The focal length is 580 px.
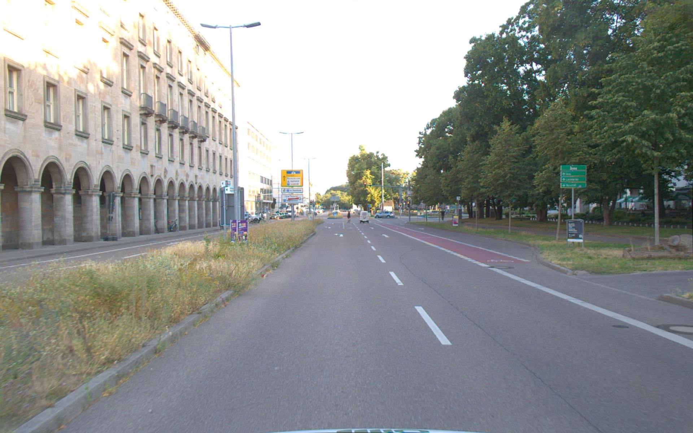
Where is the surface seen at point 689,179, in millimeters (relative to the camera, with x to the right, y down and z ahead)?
(17250, -1612, 29811)

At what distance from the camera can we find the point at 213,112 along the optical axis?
71.2 metres

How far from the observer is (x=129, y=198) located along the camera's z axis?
44.3 metres

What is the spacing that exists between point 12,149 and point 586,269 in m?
26.0

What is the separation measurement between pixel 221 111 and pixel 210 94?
21.0 feet

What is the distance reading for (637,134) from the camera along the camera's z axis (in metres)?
19.7

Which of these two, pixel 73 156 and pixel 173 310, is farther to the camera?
pixel 73 156

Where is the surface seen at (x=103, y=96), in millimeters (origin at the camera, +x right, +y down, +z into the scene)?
(-16504, -7359, 38613)

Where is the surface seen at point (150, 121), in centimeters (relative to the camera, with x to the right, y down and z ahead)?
(-1665, -719, 4812)

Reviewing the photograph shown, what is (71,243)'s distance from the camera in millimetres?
33766

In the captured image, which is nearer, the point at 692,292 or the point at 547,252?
the point at 692,292

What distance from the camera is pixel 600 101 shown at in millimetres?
21110

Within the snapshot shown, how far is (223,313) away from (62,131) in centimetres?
2844

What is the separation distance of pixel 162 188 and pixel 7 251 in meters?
22.2

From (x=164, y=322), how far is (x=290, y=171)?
46.5 m

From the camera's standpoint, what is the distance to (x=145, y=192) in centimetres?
4796

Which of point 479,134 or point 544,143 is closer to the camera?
point 544,143

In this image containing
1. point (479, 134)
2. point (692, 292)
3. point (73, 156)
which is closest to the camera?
point (692, 292)

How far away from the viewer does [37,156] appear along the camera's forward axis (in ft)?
99.2

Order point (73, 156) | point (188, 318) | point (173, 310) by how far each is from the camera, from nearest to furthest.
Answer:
point (173, 310) → point (188, 318) → point (73, 156)

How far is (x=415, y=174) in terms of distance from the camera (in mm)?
79154

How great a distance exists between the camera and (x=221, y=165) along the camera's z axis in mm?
76322

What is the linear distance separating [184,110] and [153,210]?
1388 centimetres
